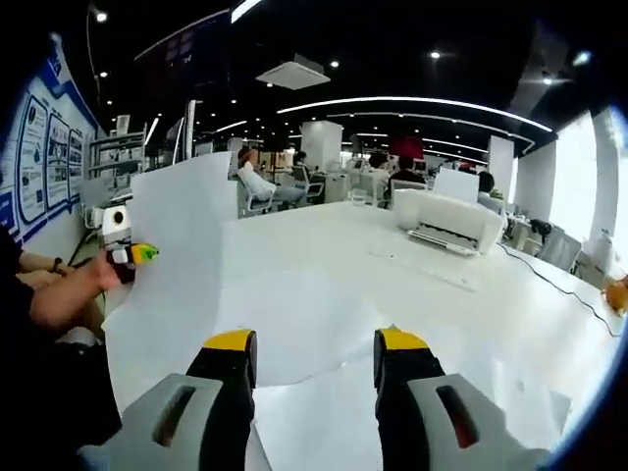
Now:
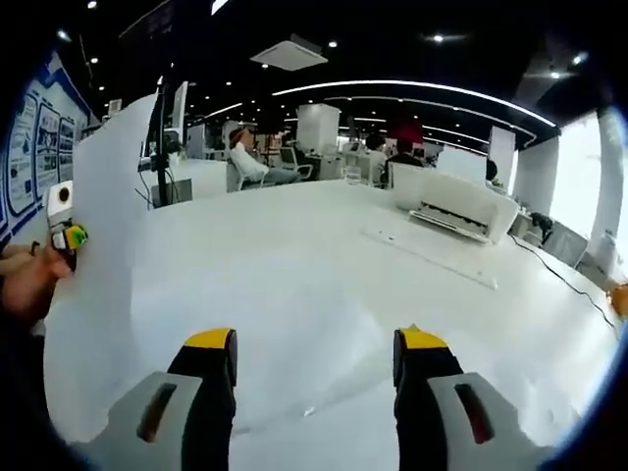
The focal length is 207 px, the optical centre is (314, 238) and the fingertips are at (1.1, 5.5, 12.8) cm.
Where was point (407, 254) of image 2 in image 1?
[406, 269]
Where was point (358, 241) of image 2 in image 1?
[366, 259]
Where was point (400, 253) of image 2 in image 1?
[400, 269]
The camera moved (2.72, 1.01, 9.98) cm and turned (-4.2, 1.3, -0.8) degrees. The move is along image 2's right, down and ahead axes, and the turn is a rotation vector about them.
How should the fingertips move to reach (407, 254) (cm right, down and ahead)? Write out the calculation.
Same point in image 1: (406, 269)
Lens distortion: too large to triangulate
Estimated depth ≈ 33.9 cm
Right of the camera ≈ 16.5 cm
Down from the camera ≈ 2.8 cm
From the fingertips = (right, down, depth) − fingertips = (16.5, 2.8, 33.9) − (1.1, 5.5, 12.8) = (15.4, -2.7, 21.1) cm
Would the fingertips close on that exact spot? no
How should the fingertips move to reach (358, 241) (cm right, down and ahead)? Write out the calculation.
Same point in image 1: (366, 259)
Lens distortion: small
Corrected for the turn = (366, 259) rotated by (4.2, -1.3, 0.8) degrees = (361, 244)
Shift in x = 361 − 358 = 3 px, too small to triangulate
Estimated depth ≈ 37.0 cm
Right of the camera = (x − centre x) × depth ÷ focal length = (358 − 314) × 37.0 ÷ 207 = 7.9 cm
Down from the camera = (y − centre y) × depth ÷ focal length = (241 − 238) × 37.0 ÷ 207 = 0.5 cm
From the fingertips = (right, down, depth) − fingertips = (7.9, 0.5, 37.0) − (1.1, 5.5, 12.8) = (6.8, -5.0, 24.2) cm
Would the fingertips close on that exact spot? no
